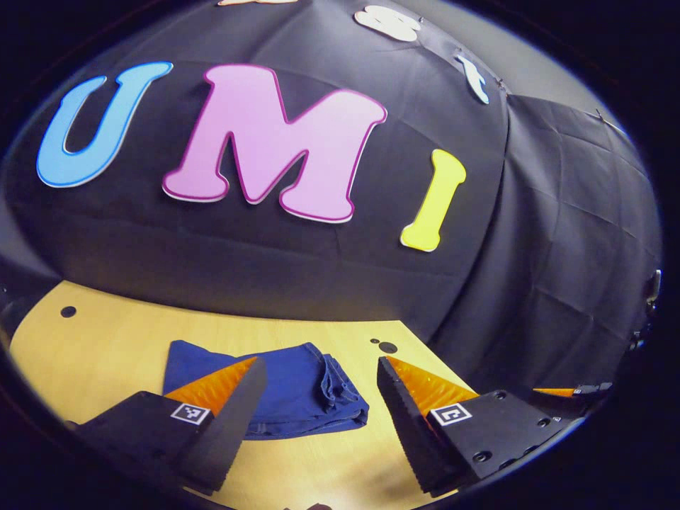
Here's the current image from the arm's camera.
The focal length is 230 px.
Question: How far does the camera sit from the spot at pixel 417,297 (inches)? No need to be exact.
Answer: 26 in

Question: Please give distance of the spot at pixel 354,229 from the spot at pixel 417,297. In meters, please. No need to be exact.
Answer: 0.35 m

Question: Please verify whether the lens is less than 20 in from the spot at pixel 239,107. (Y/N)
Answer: Y

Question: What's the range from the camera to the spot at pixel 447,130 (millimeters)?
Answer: 437 mm

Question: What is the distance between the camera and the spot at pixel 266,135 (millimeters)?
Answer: 305 mm

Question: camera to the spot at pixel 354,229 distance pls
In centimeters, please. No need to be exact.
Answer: 47 cm

